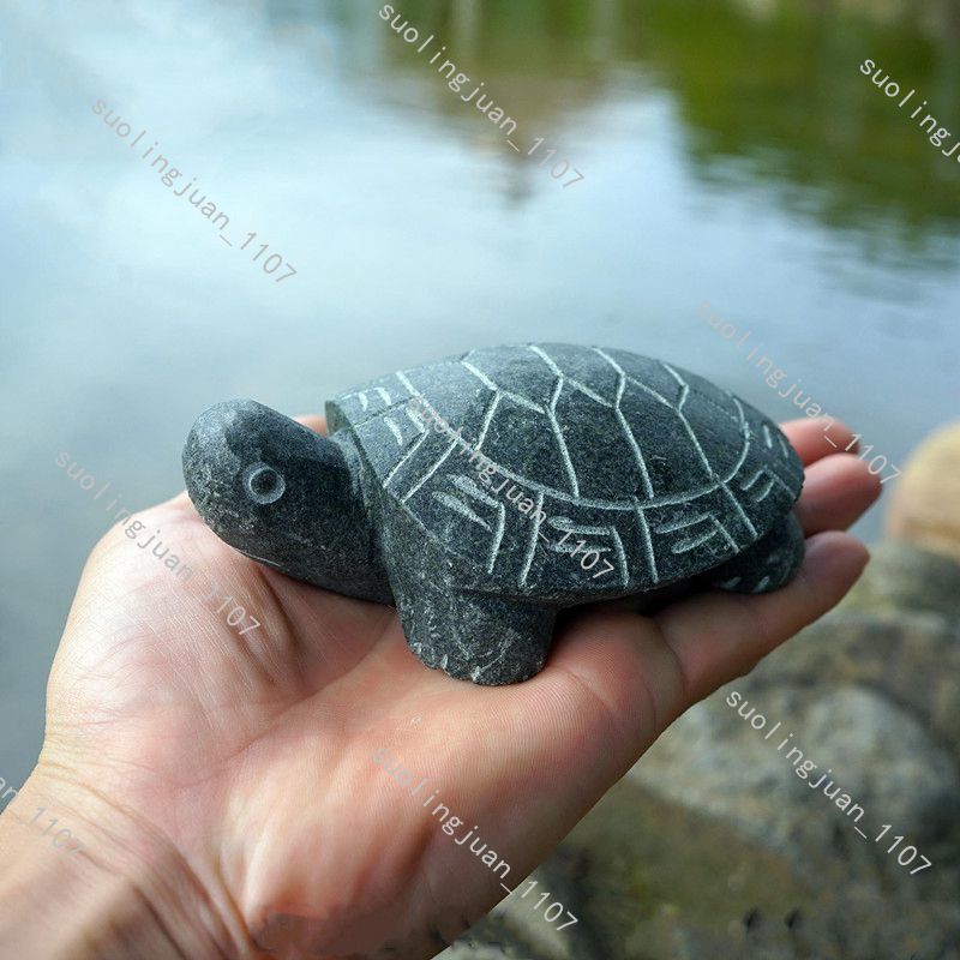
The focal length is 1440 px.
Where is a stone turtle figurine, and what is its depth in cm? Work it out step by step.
Pixel: (505, 492)
Edges: (193, 497), (798, 492)
Size in the image = sqrt((798 - 193)**2 + (497 - 492)**2) = 605 px
Real size ~ 14.0 cm
Distance = focal length * real size / size in the image = 1440 * 14.0 / 605 = 33.3 cm
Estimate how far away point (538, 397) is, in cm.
33.7
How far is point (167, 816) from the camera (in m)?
0.301
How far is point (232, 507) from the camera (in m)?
0.321
